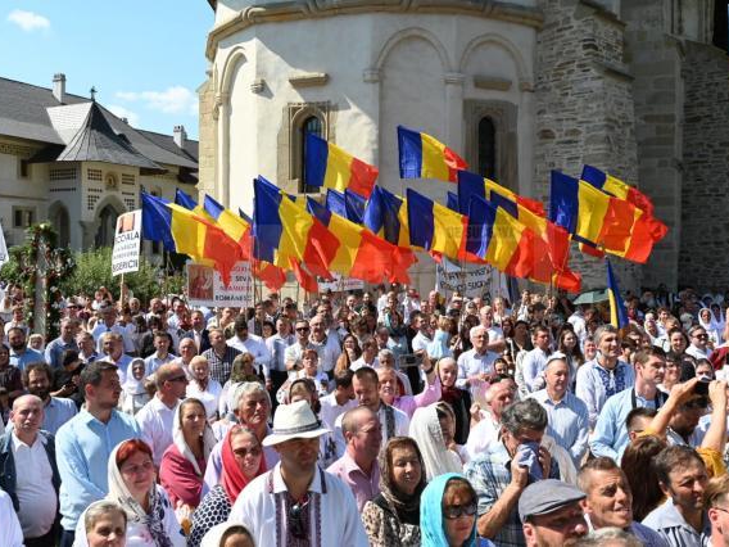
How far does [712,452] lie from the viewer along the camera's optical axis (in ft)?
18.7

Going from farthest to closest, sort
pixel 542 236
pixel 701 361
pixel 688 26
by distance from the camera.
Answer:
pixel 688 26 → pixel 542 236 → pixel 701 361

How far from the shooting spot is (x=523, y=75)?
25287 millimetres

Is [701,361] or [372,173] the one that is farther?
[372,173]

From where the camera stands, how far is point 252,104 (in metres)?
25.7

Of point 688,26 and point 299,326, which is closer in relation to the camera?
point 299,326

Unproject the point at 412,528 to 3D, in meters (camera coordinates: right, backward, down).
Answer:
(0.24, -4.80, 1.25)

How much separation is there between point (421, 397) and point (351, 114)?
1638 centimetres

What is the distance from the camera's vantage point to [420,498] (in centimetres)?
485

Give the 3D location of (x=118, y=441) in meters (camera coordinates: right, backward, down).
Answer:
(-1.59, -6.36, 1.08)

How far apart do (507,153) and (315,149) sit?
9.01 meters

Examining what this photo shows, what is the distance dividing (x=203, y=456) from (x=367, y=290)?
17016 millimetres

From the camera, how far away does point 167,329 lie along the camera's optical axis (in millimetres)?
14591

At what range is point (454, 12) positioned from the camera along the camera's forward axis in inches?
954

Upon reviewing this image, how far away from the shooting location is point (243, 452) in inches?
215

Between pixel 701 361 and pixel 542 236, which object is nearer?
pixel 701 361

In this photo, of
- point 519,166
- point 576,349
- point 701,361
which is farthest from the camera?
point 519,166

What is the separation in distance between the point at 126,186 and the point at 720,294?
103 feet

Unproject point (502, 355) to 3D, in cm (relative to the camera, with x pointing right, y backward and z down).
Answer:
(168, -1189, 99)

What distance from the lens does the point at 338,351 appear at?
42.9 feet

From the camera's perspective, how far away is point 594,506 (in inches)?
167

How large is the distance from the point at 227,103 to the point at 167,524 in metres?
22.6

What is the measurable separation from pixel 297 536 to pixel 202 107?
26736 mm
